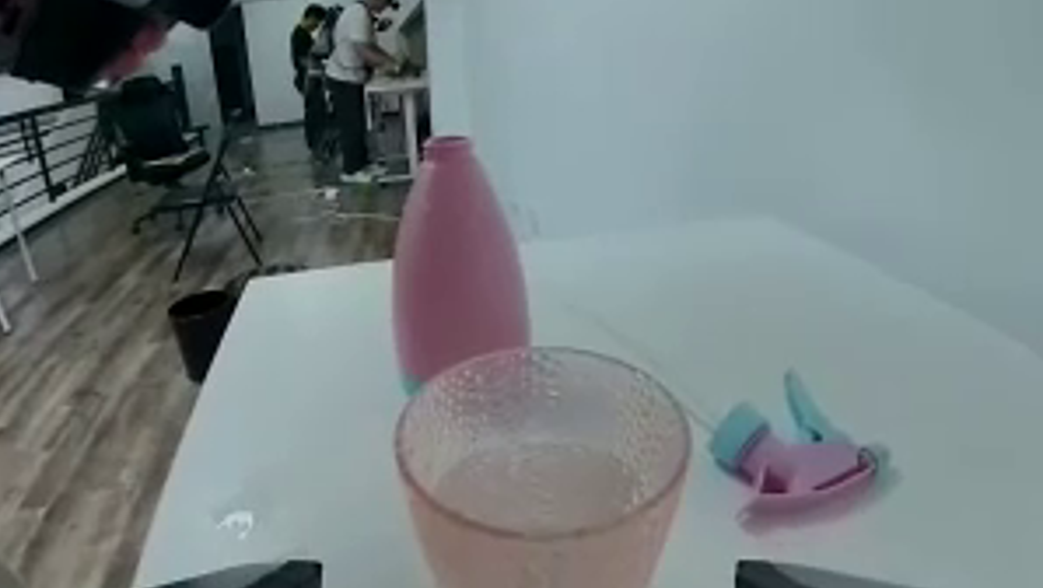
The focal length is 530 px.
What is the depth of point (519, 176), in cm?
218.6
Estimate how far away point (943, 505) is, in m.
0.215
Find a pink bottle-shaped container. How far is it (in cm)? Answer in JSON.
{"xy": [456, 264], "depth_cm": 28.0}
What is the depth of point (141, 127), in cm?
356.8
